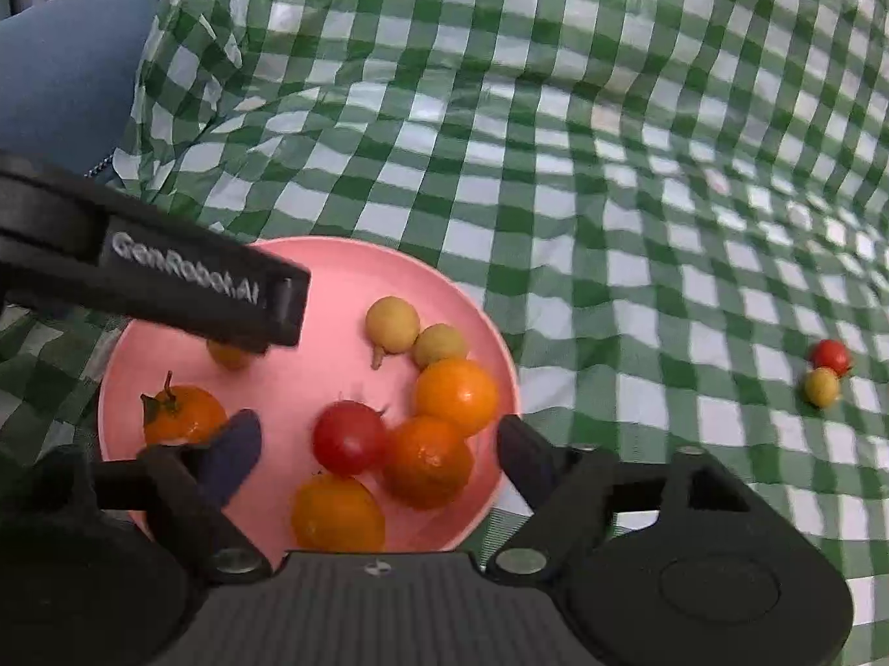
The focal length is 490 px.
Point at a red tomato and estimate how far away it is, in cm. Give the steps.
Pixel: (351, 435)
Edge pixels: (312, 438), (388, 438)
Size in the image = 388 - 312 = 76 px
Physical size ≈ 3.1 cm
Distance = focal length * physical size / size in the image = 490 * 3.1 / 76 = 20.0 cm
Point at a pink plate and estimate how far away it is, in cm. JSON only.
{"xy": [286, 386], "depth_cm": 24.0}
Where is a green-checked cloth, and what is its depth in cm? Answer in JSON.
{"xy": [617, 99], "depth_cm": 44.1}
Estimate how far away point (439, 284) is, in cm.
26.7
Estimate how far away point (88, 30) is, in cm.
29.1
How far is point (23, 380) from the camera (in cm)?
21.5
